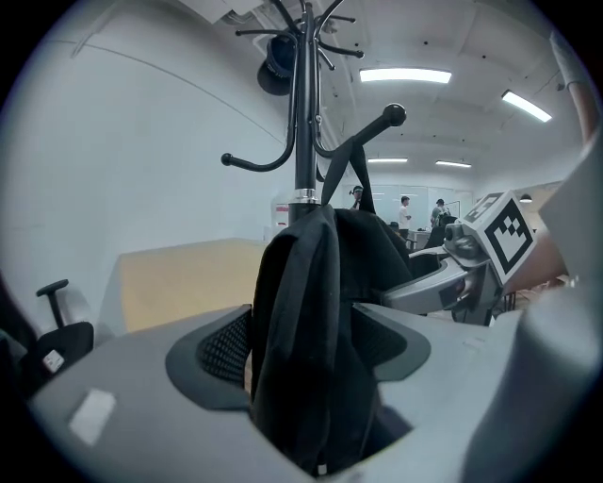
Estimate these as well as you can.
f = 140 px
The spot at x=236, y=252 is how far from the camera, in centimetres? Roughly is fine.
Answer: Somewhere near 79 centimetres.
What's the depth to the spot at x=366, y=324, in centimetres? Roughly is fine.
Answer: Somewhere near 9 centimetres.
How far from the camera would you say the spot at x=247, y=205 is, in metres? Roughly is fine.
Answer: Somewhere near 1.48 metres.
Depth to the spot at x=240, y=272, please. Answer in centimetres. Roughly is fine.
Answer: Its depth is about 49 centimetres.
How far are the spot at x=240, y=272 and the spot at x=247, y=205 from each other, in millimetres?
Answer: Straight line: 1163 millimetres.
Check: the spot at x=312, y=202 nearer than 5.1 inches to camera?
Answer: Nope.
